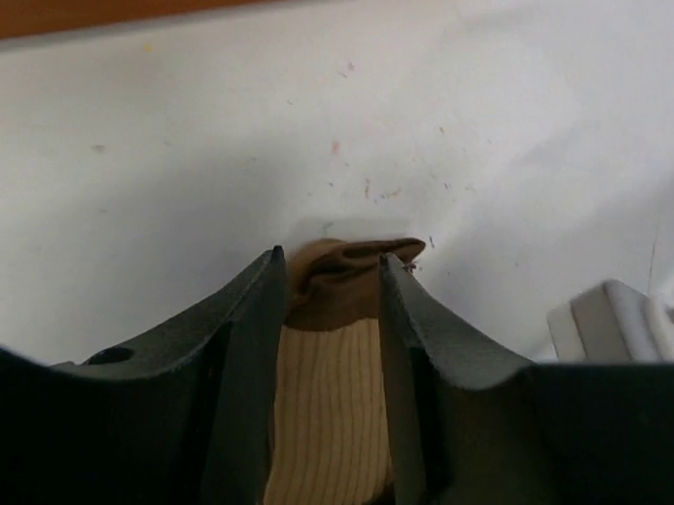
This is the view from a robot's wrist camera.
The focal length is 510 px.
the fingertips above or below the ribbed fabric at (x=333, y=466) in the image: above
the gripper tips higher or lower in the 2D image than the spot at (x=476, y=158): lower
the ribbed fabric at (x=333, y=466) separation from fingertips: 13 centimetres
